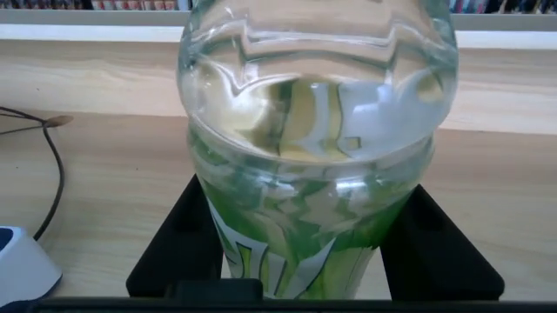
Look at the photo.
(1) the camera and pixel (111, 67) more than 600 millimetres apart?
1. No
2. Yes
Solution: 1
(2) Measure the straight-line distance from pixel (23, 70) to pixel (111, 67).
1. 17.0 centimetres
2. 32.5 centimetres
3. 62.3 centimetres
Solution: 1
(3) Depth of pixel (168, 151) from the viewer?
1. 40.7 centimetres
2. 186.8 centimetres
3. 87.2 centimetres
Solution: 1
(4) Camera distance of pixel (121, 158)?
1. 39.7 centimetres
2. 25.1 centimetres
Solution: 1
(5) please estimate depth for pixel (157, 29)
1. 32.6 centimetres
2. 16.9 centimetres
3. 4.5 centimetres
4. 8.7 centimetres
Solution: 1
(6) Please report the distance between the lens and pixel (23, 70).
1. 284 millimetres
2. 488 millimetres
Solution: 2
